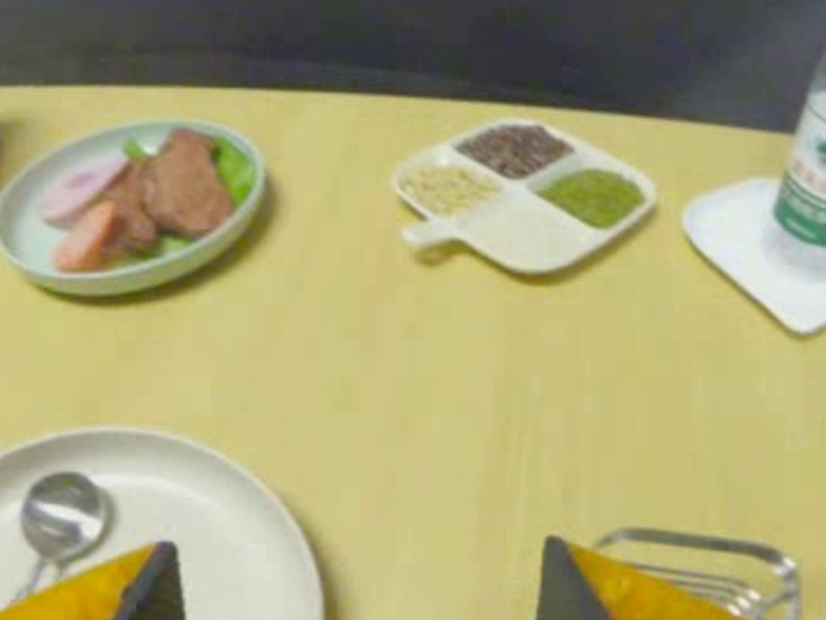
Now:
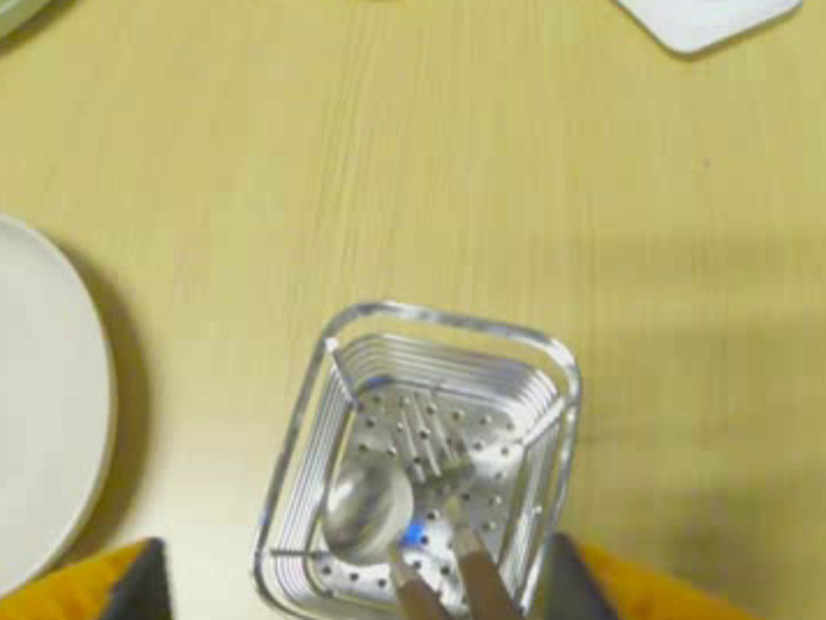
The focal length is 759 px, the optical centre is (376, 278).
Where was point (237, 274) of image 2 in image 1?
[421, 529]
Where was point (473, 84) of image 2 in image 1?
[627, 366]
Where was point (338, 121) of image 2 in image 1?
[511, 395]
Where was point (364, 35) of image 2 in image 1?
[526, 318]
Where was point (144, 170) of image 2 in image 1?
[326, 425]
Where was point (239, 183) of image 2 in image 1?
[421, 446]
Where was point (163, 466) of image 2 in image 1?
out of view
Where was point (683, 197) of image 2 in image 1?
[810, 463]
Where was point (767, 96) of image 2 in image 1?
out of view
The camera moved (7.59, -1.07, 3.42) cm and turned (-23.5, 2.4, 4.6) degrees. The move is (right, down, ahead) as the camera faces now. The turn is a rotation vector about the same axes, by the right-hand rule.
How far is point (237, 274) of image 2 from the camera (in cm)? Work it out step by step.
Same point in image 1: (421, 529)
Lens distortion: too large to triangulate
Depth ≈ 34.6 cm
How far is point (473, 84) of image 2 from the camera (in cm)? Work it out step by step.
Same point in image 1: (627, 366)
Lens distortion: too large to triangulate
Depth ≈ 38.4 cm
